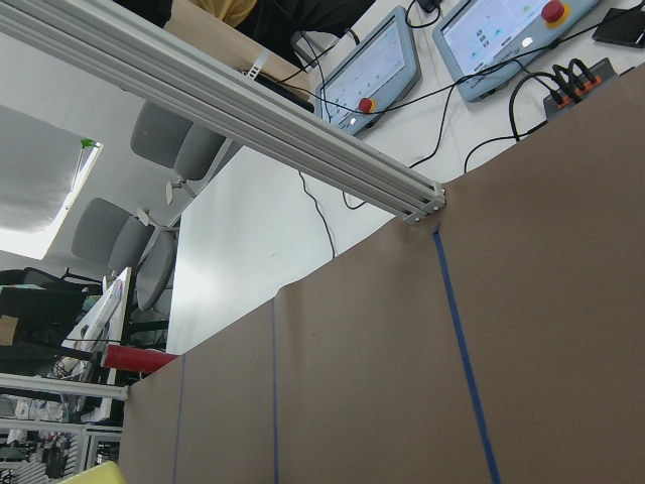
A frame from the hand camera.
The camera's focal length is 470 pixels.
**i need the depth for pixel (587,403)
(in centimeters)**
Depth: 43 cm.

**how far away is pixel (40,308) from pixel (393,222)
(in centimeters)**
About 186 cm.

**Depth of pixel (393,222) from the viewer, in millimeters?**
The depth is 699 mm.

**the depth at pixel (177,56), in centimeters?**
It's about 41 cm away.

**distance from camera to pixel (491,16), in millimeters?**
772 mm.

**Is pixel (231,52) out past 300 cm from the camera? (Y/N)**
N

